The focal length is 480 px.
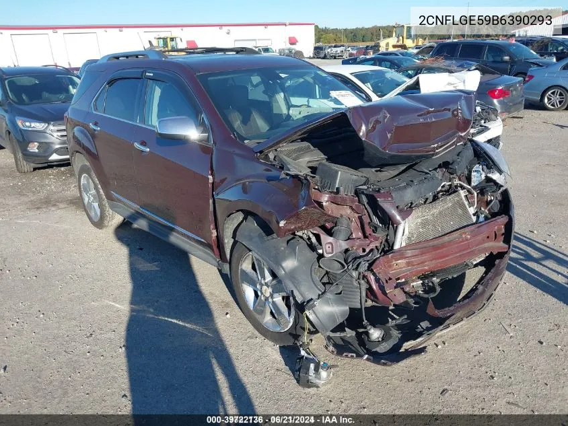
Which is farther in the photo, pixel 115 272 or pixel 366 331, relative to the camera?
pixel 115 272

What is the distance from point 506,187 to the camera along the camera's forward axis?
12.3 ft

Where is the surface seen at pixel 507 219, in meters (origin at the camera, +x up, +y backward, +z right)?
(-0.05, -3.57, 1.68)

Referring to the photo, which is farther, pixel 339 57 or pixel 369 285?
pixel 339 57

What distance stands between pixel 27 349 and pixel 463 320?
10.7 ft

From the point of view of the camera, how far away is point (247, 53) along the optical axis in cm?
546

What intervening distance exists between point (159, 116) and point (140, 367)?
219 centimetres

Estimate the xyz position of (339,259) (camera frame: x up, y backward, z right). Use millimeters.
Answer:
(-300, -3078, 359)

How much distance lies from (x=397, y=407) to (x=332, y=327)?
24.2 inches

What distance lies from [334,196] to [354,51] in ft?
162

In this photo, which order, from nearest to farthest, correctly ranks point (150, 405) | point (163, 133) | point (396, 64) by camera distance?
1. point (150, 405)
2. point (163, 133)
3. point (396, 64)

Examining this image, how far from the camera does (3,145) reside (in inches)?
382

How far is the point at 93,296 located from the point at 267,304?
1892 millimetres

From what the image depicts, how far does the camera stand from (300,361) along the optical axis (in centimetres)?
314

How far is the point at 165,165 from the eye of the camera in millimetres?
4140

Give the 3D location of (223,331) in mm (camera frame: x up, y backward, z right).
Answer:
(-934, -3752, -475)

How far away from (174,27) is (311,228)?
3887 cm

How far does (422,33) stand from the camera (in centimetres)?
5211

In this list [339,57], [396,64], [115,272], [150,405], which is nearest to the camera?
[150,405]

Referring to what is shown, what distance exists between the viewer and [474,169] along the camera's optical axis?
3.68 m

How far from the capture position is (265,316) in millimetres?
3576

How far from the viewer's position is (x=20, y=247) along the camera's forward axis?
5.61 metres

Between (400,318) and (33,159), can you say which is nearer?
(400,318)
